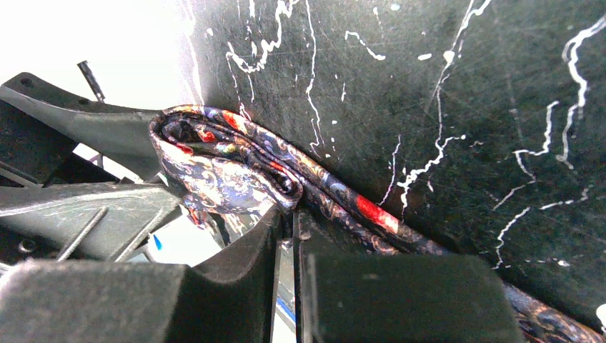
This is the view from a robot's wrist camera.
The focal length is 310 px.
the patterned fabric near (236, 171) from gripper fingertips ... 31 mm
